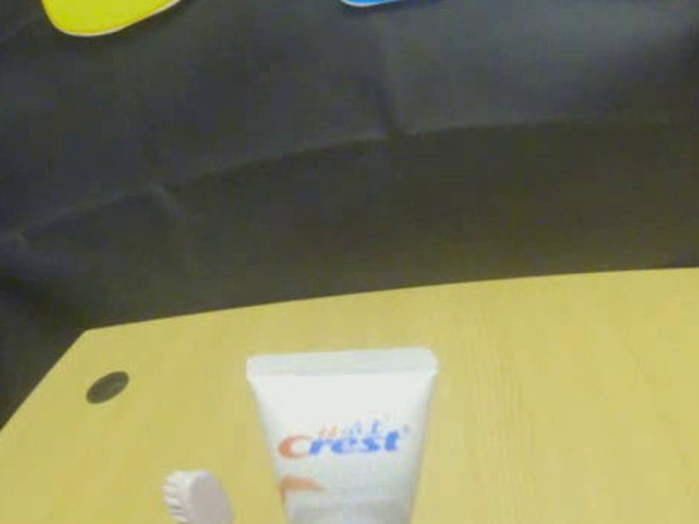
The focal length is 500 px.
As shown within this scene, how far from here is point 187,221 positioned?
2.114ft

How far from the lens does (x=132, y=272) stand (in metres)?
0.706

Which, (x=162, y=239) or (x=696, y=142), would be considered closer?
(x=696, y=142)

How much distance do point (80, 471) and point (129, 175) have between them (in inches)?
17.41

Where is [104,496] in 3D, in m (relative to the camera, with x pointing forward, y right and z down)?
(0.328, -0.204, 0.203)

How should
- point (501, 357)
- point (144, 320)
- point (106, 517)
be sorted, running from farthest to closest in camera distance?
point (144, 320) → point (501, 357) → point (106, 517)

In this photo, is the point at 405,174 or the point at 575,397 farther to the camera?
the point at 405,174

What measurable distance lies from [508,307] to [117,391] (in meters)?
0.431

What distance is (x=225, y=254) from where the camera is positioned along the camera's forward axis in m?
0.652

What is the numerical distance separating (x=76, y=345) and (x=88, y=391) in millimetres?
183

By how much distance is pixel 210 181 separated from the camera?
61.1cm

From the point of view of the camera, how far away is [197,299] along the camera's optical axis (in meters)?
0.696

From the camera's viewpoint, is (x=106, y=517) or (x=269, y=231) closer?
(x=106, y=517)

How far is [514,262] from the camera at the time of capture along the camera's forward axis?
1.813ft

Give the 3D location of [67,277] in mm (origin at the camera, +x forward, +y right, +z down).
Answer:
(733, -458, -3)

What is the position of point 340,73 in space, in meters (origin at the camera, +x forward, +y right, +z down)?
(0.516, -0.007, -0.241)

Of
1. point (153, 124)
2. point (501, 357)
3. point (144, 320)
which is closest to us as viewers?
point (501, 357)

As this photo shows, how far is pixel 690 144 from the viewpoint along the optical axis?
434mm

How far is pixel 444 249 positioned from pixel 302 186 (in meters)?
0.183

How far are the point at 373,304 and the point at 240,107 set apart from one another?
305 millimetres

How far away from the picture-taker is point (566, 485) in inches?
9.60

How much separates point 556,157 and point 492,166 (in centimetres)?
6.9

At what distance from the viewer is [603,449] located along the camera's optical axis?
264mm
